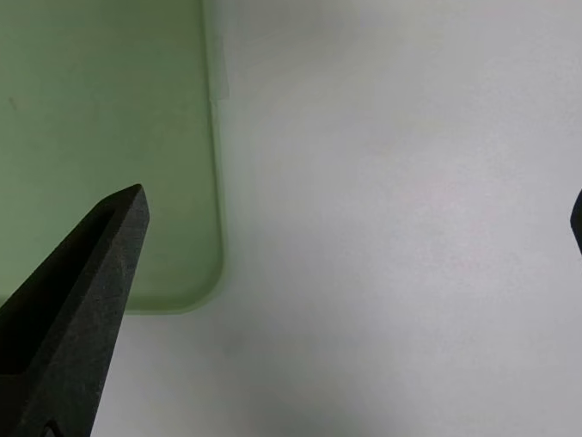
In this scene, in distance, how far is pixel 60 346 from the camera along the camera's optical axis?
79 millimetres

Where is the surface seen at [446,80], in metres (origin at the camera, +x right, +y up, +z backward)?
(0.078, 0.069, -0.279)

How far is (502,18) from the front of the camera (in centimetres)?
27.0

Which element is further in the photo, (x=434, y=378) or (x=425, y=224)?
(x=434, y=378)

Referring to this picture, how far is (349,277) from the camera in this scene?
0.308 meters

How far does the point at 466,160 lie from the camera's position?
28.8cm

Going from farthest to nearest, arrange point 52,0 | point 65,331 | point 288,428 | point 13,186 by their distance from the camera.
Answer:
point 288,428, point 13,186, point 52,0, point 65,331

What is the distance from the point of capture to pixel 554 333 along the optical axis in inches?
12.12

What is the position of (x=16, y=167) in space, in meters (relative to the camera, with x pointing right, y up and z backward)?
(-0.146, 0.027, -0.303)

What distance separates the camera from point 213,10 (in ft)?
0.912

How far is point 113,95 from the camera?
0.290 m

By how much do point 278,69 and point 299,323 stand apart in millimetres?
139

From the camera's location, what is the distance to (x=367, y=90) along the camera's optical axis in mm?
283

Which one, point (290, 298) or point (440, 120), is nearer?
point (440, 120)

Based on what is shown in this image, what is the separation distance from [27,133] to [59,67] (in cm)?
3.9

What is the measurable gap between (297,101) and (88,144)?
0.369ft

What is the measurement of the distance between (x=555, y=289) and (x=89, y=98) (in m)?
0.269

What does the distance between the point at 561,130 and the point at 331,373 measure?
0.183 meters

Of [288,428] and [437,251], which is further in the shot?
[288,428]

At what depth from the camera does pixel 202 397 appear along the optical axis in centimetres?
33.2

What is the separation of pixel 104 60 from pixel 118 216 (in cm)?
20.2

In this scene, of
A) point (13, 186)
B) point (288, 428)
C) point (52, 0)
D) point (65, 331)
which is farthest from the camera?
point (288, 428)

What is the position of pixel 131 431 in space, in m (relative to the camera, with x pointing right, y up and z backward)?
(-0.097, -0.131, -0.341)
